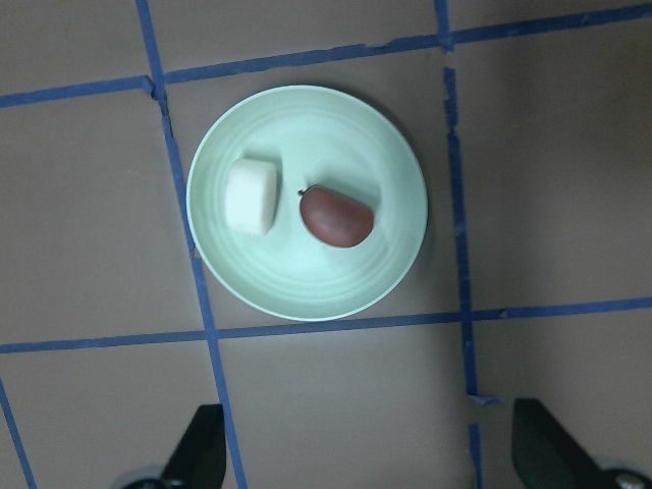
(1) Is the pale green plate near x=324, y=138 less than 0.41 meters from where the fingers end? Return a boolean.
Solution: true
